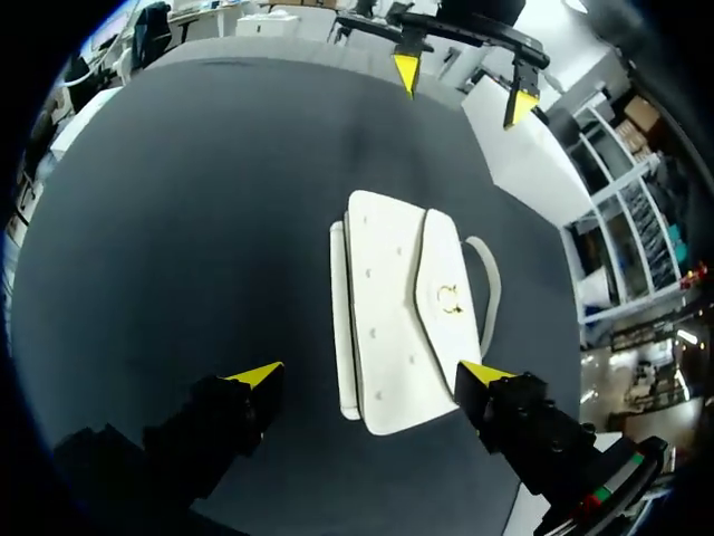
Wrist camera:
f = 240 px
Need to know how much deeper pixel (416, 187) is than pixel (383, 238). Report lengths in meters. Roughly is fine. 0.12 m farther.
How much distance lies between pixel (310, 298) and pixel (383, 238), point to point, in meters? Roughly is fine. About 0.09 m apart.
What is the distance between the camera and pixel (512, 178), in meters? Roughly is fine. 0.40 m from the camera.
